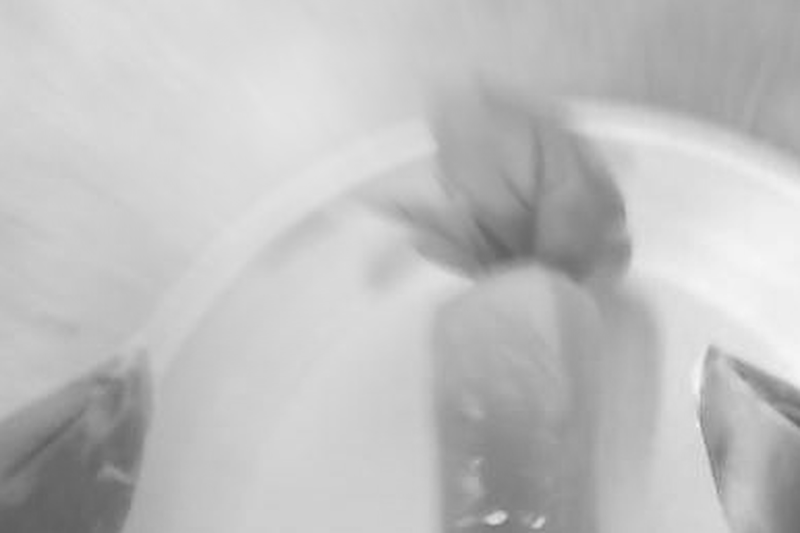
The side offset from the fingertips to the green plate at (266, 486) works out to 39 millimetres to the left.
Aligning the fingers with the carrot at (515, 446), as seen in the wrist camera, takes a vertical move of 40 millimetres down.
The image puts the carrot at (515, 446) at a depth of 183 millimetres.
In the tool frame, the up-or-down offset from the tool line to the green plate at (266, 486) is 77 millimetres down.
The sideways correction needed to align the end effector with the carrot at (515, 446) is 17 millimetres to the right.
